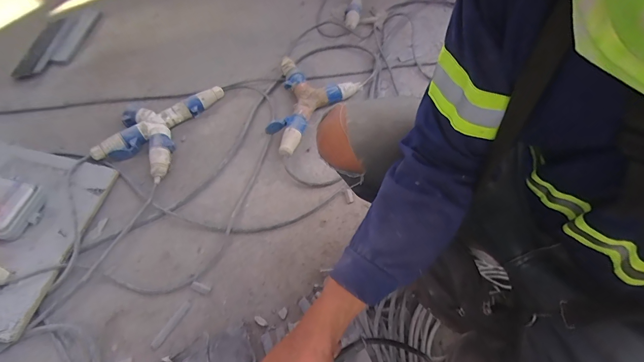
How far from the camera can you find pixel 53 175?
774 millimetres

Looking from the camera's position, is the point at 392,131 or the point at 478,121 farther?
the point at 392,131

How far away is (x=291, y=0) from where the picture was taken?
1.303m

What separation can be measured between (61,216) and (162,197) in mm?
212

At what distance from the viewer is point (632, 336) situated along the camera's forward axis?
342 millimetres

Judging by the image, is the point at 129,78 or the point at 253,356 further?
the point at 129,78

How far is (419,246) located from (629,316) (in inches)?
8.82

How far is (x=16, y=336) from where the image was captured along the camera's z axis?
60.4 centimetres

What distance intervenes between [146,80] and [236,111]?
443 mm

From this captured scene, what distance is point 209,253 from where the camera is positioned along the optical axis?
2.406ft

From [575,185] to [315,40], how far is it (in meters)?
1.018

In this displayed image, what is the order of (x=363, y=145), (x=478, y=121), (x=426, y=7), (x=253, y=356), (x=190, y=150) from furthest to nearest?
(x=426, y=7), (x=190, y=150), (x=253, y=356), (x=363, y=145), (x=478, y=121)

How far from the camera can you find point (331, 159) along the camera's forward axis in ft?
1.648

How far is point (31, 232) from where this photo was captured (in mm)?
695

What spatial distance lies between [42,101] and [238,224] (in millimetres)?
791

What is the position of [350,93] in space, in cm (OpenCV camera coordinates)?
(8.8, -27.0, 99.6)

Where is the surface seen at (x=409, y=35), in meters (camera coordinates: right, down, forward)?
(0.314, -0.524, 1.167)

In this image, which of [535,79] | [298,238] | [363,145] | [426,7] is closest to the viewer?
[535,79]

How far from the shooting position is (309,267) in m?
0.739

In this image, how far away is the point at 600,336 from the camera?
352 mm

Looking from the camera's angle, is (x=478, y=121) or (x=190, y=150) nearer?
(x=478, y=121)

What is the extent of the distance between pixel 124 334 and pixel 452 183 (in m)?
0.690

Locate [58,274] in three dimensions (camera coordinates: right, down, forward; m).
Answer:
(-0.546, 0.194, 0.674)
